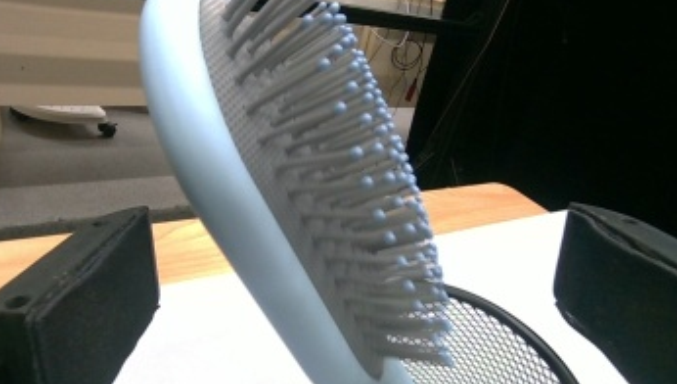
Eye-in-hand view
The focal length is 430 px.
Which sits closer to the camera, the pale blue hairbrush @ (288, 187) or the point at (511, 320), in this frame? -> the pale blue hairbrush @ (288, 187)
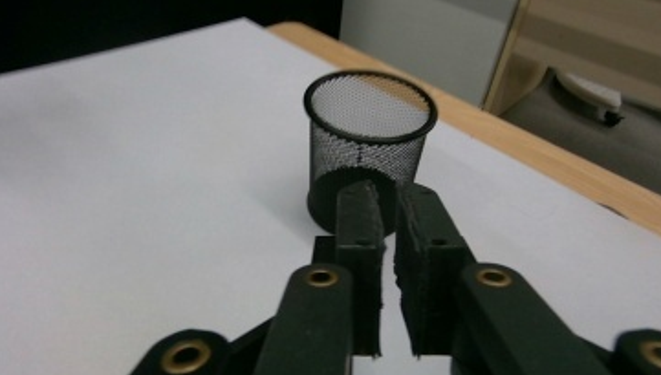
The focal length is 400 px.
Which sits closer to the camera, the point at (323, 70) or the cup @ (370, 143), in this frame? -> the cup @ (370, 143)
